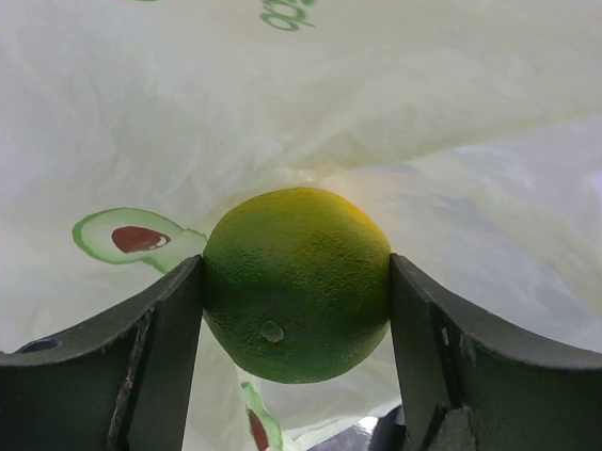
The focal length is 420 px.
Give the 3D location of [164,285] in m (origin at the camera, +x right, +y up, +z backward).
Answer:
(-0.038, -0.016, -0.116)

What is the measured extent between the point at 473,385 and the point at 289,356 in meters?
0.070

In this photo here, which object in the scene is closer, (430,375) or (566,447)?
(566,447)

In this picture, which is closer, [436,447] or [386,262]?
[436,447]

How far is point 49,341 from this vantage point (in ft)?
0.259

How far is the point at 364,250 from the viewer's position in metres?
0.137

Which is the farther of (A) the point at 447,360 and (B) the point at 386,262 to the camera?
(B) the point at 386,262

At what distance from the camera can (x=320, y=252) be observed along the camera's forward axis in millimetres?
132

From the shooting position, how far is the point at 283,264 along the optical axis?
131 mm

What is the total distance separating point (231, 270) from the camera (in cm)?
13.5

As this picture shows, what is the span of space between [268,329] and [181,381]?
30 millimetres

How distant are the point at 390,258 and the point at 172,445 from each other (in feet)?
0.283

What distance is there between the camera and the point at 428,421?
0.102m

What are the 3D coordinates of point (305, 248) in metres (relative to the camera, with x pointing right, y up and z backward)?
(0.002, -0.007, -0.132)

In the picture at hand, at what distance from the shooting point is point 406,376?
0.404 ft

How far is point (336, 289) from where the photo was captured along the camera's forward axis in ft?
0.425
